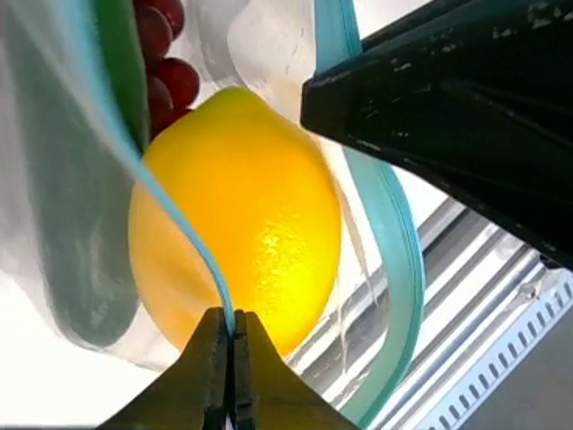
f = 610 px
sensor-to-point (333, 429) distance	78 mm
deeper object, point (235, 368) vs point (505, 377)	Point (505, 377)
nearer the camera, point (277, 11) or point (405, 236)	Point (405, 236)
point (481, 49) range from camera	108 mm
